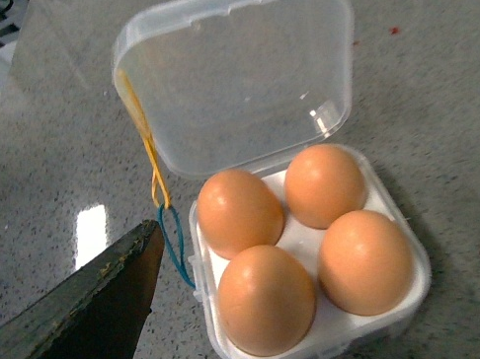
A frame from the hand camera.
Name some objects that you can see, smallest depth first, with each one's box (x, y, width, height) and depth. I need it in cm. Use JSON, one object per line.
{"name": "brown egg", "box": [218, 246, 98, 110], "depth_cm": 14.7}
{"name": "brown egg", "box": [318, 210, 96, 106], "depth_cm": 15.5}
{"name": "brown egg", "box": [197, 170, 87, 89], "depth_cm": 17.9}
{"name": "brown egg", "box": [284, 144, 83, 85], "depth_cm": 18.4}

